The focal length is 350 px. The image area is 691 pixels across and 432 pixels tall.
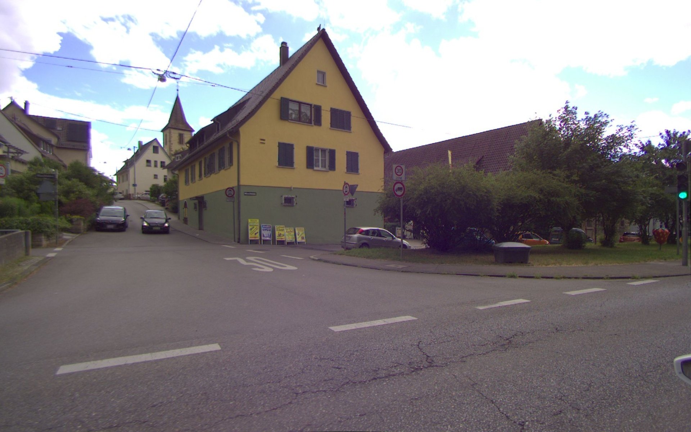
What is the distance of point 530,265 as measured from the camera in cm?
1161

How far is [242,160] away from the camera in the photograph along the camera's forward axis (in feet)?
68.5

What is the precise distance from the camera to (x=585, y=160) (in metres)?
20.8

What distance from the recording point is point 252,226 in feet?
69.0

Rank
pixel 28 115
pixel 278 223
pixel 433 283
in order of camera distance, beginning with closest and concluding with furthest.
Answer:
pixel 433 283 < pixel 278 223 < pixel 28 115

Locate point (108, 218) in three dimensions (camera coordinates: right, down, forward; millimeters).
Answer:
(-16781, -17, 24781)

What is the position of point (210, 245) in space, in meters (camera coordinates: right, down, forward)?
(-7.02, 1.31, 18.11)

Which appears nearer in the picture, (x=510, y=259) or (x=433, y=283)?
(x=433, y=283)

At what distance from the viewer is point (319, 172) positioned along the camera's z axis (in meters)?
23.9

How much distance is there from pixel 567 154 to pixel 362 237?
11299 millimetres

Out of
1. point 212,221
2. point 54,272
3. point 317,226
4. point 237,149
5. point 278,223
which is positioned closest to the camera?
point 54,272

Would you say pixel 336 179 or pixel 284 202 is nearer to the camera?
pixel 284 202

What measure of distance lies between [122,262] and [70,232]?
539 inches

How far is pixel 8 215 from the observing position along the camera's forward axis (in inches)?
621

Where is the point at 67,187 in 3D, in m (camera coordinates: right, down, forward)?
(-20.40, -2.17, 25.71)

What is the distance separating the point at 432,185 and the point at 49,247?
16482mm

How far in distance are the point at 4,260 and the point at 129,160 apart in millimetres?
69205

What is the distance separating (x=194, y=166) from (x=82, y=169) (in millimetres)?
9631

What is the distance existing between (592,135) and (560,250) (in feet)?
21.7

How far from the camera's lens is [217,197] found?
24.3 metres

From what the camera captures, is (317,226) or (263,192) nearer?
(263,192)

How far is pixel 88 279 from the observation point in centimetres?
826

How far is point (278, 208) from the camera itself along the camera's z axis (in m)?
22.2
